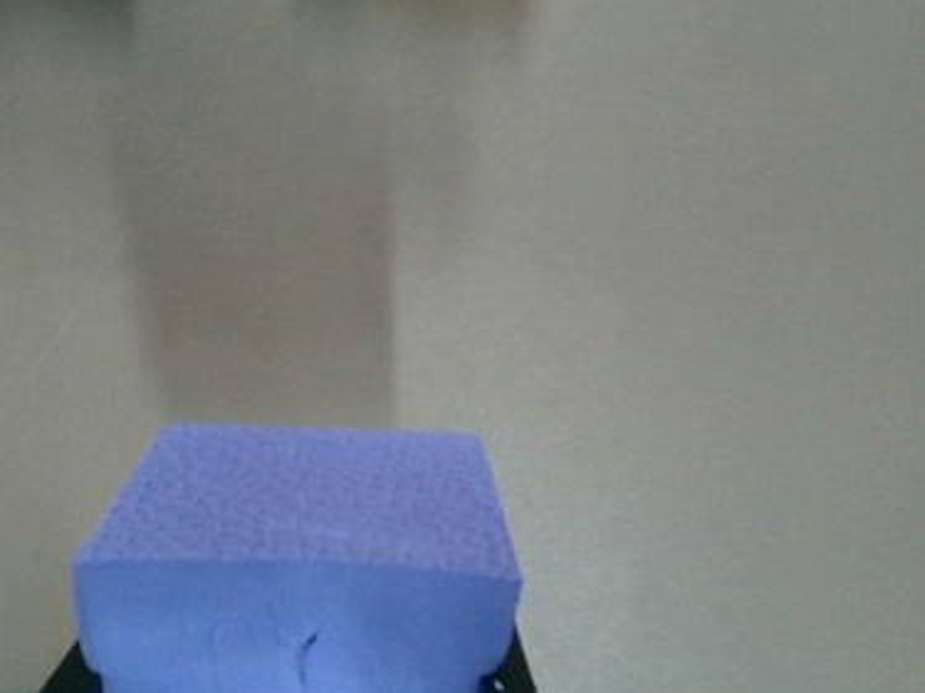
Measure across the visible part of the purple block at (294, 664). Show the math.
Actual size ≈ 5.6 cm
Endpoints: (90, 664), (495, 664)
Apparent size = 495 - 90 = 405 px
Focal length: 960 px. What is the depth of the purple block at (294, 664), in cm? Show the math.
Depth = focal length · actual size / apparent size = 960 · 5.6 / 405 = 13.3 cm
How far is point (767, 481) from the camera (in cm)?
27.2
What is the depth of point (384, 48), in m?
0.256
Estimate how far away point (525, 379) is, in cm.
26.8
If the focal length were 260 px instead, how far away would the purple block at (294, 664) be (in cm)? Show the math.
Depth = focal length · actual size / apparent size = 260 · 5.6 / 405 = 3.6 cm
